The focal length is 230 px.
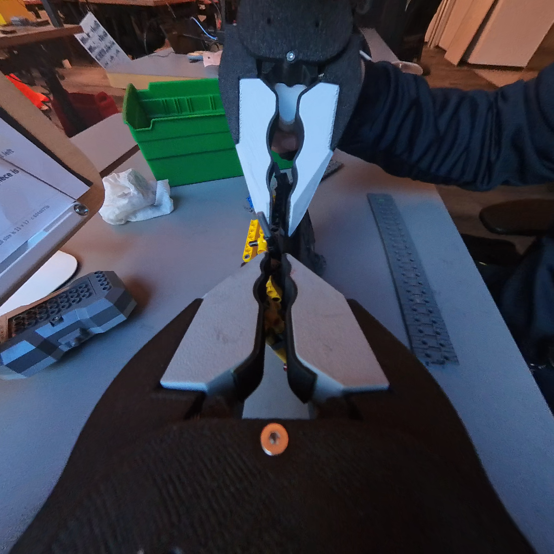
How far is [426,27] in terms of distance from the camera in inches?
83.56

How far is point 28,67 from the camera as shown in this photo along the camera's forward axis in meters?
1.321

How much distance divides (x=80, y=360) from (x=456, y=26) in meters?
7.043

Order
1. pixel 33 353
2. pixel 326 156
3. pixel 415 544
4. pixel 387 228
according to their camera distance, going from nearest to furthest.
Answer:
pixel 415 544, pixel 326 156, pixel 33 353, pixel 387 228

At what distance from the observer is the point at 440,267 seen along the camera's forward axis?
288 millimetres

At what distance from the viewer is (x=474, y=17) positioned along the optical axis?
150.34 inches

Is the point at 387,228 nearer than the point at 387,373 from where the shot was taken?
No

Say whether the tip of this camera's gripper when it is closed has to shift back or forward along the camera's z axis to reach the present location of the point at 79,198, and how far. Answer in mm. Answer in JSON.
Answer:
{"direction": "forward", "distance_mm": 93}

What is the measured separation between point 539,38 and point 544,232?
5908 millimetres

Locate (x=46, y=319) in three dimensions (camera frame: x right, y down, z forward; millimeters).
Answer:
(-189, 35, 190)

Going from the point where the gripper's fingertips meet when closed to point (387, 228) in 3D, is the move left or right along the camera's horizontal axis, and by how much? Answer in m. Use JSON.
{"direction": "right", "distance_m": 0.156}

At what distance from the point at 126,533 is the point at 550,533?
0.835 feet

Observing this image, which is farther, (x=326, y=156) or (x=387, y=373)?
(x=326, y=156)

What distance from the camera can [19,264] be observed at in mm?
181

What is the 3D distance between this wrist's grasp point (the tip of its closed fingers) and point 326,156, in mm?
73

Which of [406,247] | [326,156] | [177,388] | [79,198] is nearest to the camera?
[177,388]

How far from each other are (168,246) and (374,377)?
301mm

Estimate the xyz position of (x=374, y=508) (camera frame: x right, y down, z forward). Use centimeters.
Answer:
(1.7, 4.1, 4.1)

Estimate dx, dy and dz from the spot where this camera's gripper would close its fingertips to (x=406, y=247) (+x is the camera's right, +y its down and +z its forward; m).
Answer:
(0.169, -0.024, 0.151)

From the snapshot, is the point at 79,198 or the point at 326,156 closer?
the point at 326,156

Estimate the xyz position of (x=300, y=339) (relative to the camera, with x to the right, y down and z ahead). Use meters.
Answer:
(0.008, 0.021, 0.078)

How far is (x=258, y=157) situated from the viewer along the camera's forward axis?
156 mm

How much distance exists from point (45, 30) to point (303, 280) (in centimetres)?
231.1

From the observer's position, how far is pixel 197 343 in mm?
76

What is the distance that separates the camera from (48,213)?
0.213 meters

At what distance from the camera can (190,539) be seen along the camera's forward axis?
0.038 m

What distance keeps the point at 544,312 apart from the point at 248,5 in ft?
1.241
